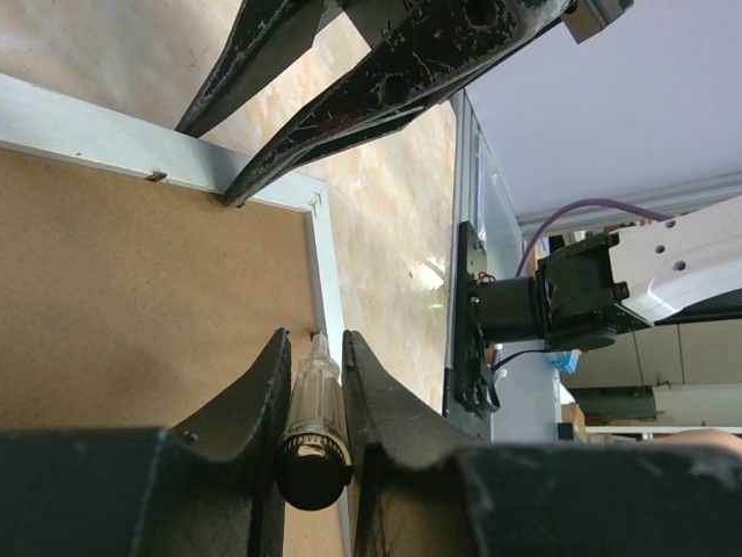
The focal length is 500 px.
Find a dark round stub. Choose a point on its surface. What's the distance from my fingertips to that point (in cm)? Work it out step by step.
Where the fingertips would meet: at (318, 344), depth: about 14.9 cm
Dark round stub: at (312, 472), depth: about 9.0 cm
Ahead = object depth - fingertip depth = 9.0 - 14.9 = -5.9 cm
Right of the fingertips: about -0.1 cm
Down from the fingertips: about 1.6 cm
Total distance = sqrt(ahead^2 + right^2 + down^2) = sqrt((-5.9)^2 + (-0.1)^2 + 1.6^2) = 6.1 cm
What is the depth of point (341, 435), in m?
0.095
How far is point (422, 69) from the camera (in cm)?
12.7
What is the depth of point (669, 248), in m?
0.372
